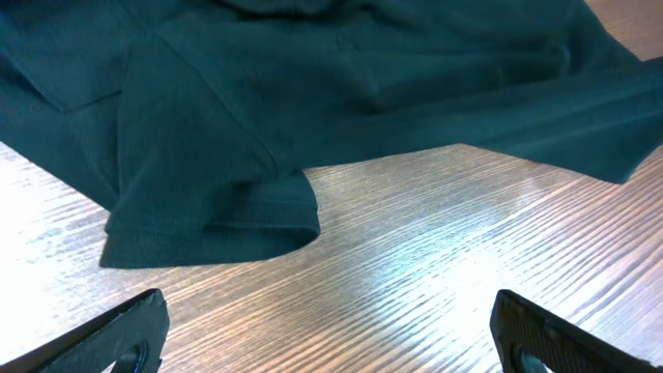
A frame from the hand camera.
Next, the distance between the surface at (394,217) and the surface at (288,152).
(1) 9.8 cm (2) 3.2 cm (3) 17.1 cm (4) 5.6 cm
(1)
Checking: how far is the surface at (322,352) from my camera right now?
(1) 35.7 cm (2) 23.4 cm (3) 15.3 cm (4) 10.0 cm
(2)
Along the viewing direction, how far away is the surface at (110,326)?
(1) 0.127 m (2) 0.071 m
(2)
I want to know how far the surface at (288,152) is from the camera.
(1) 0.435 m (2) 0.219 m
(2)
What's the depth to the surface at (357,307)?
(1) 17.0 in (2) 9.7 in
(2)
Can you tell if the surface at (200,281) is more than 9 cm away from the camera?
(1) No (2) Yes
(2)
